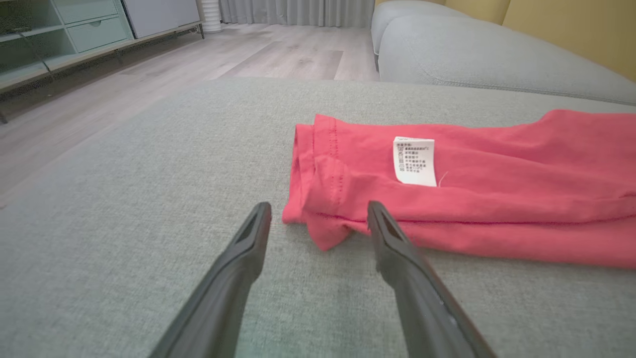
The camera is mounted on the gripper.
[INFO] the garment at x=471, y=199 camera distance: 13.9cm
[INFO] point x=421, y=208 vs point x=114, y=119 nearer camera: point x=421, y=208
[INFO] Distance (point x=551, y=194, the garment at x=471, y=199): 5.9cm
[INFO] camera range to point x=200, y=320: 5.7cm
